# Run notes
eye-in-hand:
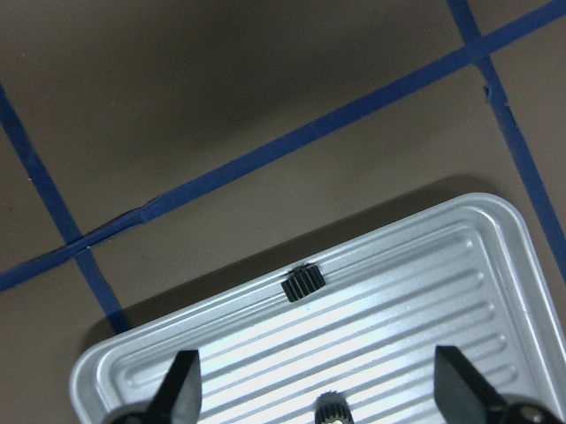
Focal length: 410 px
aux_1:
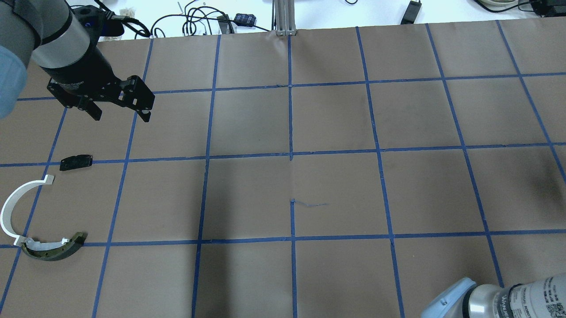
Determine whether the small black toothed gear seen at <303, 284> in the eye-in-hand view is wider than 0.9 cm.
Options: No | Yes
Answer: Yes
